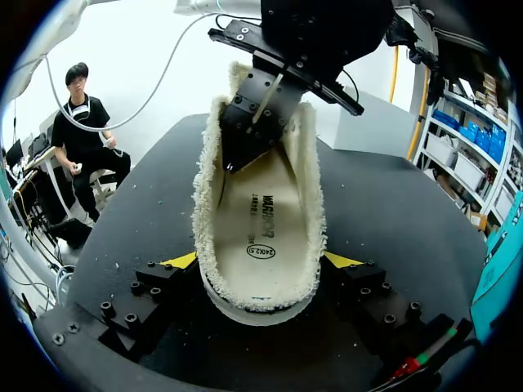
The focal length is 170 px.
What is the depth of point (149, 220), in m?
0.143
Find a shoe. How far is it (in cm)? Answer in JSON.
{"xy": [258, 216], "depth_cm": 11.8}
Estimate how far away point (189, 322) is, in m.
0.078
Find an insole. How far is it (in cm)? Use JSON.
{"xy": [260, 236], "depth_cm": 10.9}
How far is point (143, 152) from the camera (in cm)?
139.6
